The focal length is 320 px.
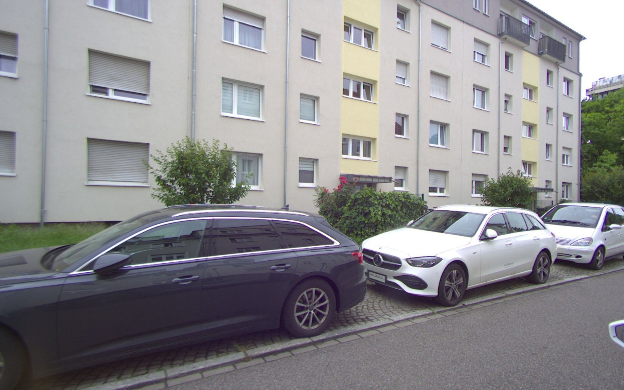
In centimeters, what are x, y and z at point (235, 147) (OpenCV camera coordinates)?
(-311, -190, 1263)

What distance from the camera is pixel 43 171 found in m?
9.65

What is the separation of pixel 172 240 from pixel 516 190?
17287 mm

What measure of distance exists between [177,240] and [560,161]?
32.1m

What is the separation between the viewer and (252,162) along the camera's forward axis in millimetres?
13452

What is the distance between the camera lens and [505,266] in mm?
5755

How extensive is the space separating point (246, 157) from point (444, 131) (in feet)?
40.8

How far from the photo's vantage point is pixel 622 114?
34.0 meters

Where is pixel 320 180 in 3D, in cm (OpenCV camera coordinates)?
(30, -75, 1465)

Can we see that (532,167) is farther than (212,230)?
Yes

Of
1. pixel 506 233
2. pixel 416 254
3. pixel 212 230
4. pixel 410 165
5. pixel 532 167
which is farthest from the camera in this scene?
pixel 532 167

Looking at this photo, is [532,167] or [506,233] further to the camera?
[532,167]

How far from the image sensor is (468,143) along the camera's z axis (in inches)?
792

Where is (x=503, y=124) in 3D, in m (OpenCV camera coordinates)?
(13.14, -4.82, 22.19)

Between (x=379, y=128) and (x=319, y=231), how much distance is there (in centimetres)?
1324

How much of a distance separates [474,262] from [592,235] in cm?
522

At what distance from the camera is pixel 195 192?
874 centimetres

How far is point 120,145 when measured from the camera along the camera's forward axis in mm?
10822

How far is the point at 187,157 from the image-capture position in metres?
9.17

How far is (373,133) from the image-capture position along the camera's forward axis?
53.3 feet

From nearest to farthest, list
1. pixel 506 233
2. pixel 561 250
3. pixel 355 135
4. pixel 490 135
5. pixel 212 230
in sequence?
pixel 212 230
pixel 506 233
pixel 561 250
pixel 355 135
pixel 490 135

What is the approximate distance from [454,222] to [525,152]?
68.9ft

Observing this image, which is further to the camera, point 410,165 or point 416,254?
point 410,165
